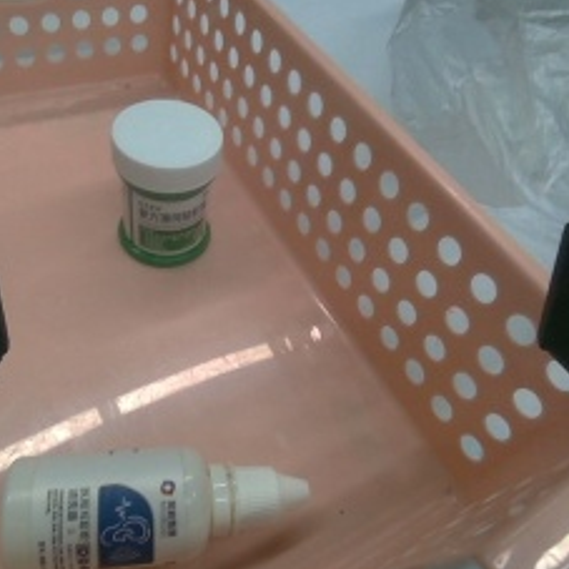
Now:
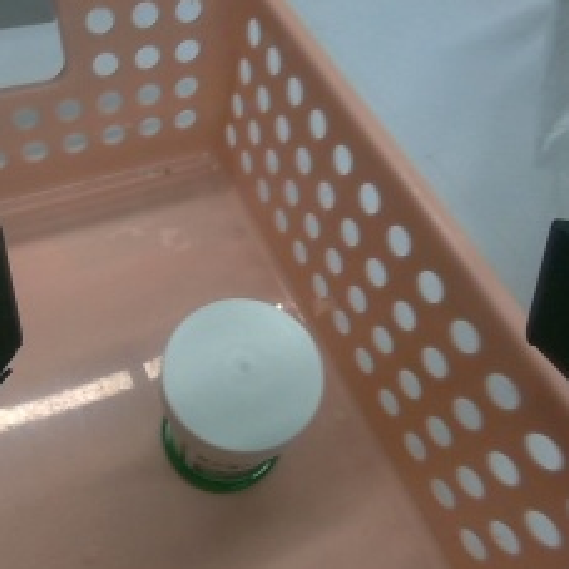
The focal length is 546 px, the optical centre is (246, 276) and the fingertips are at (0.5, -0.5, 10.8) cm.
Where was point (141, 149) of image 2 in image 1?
[106, 65]
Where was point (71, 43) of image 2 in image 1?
out of view
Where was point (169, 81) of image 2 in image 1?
[125, 7]
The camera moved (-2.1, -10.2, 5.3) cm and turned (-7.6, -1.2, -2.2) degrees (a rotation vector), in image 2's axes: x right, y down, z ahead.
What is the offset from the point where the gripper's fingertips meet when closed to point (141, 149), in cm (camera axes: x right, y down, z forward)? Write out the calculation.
Match in image 1: (106, 65)
Lens distortion: small
With the camera's turn undone = (106, 65) rotated by (7.6, 1.2, 2.2) degrees = (120, -27)
Disparity in y = -27 − 149 = -176 px
Pixels from centre = -27 − 276 = -303 px
Depth = (focal length × move down − pixels from centre × move ahead) / disparity = (546 × (-10.2) − (-303) × 5.3) / (-176) = (-5569.2 − (-1605.9)) / (-176) = -3963.3 / (-176) = 22.5 cm
Right of the camera = (x − centre x) × depth / focal length = (141 − 246) × 22.5 / 546 = -4.3 cm
Down from the camera = (y − centre y) × depth / focal length = (149 − 276) × 22.5 / 546 = -5.2 cm
From the fingertips = (right, down, depth) − fingertips = (-4.3, -5.2, 22.5) − (0.5, -0.5, 10.8) = (-4.8, -4.7, 11.7) cm
If I closed now, would that point be between the fingertips? no
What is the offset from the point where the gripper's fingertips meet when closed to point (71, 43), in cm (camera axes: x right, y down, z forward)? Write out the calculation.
Match in image 1: out of view, so can't triangulate
Estimated depth ≈ 17.5 cm
Right of the camera = (x − centre x) × depth / focal length = (71 − 246) × 17.5 / 546 = -5.6 cm
Down from the camera = (y − centre y) × depth / focal length = (43 − 276) × 17.5 / 546 = -7.5 cm
From the fingertips = (right, down, depth) − fingertips = (-5.6, -7.5, 17.5) − (0.5, -0.5, 10.8) = (-6.1, -7.0, 6.7) cm
If I closed now, would that point be between the fingertips? no
